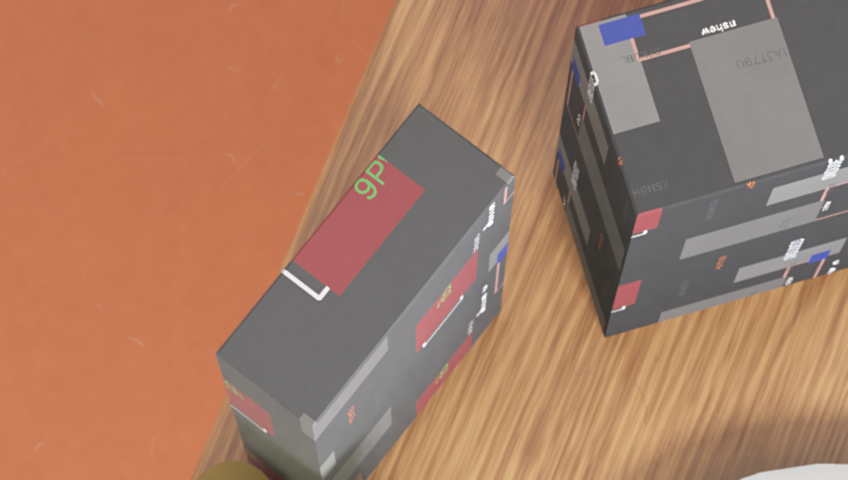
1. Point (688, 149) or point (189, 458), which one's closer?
point (688, 149)
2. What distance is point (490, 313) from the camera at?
around 112.4cm
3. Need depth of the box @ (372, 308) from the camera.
around 95.0cm
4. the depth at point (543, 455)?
around 113.2cm
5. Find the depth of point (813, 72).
around 97.9cm
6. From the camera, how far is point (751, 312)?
around 114.4cm
